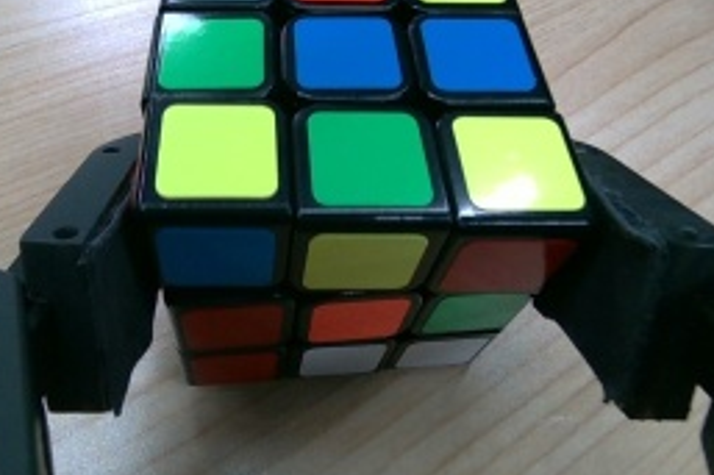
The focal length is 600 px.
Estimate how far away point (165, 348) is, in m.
0.118
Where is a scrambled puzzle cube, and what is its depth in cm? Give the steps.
Pixel: (359, 201)
Edges: (140, 168), (564, 135)
Span in pixels = sqrt((564 - 140)^2 + (168 - 135)^2) = 425 px
Physical span: about 5.3 cm
Distance from the camera = focal length * physical span / span in pixels = 600 * 5.3 / 425 = 7.5 cm
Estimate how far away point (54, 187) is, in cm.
13.9
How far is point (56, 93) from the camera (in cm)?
15.6
